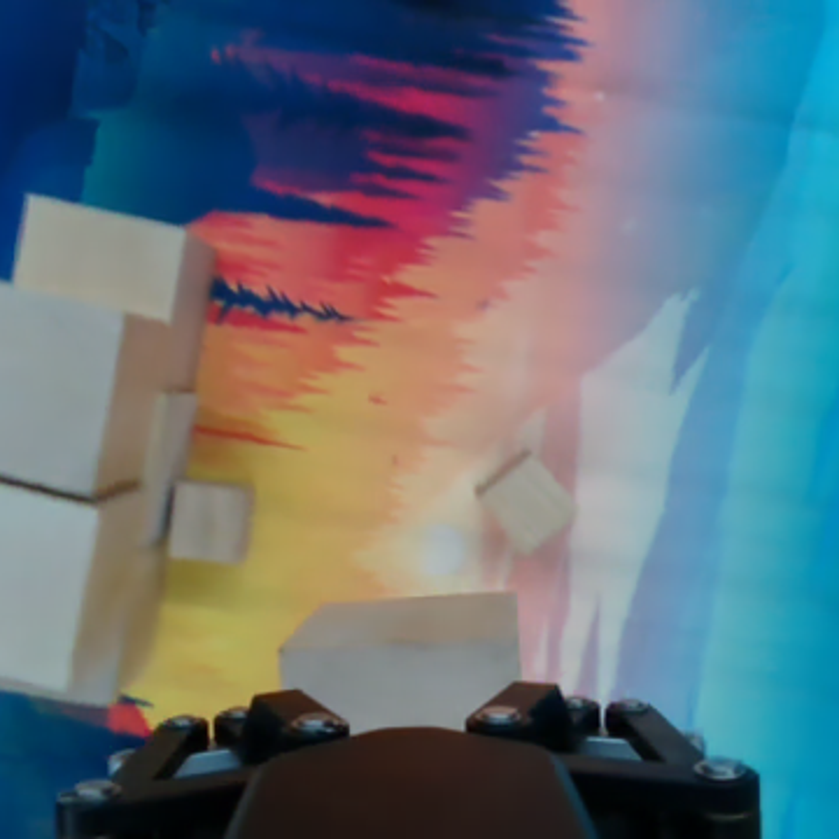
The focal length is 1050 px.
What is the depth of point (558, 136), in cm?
44.7
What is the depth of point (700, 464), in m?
0.456
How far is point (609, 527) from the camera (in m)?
0.457
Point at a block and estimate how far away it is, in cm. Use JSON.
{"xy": [40, 383], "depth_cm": 33.4}
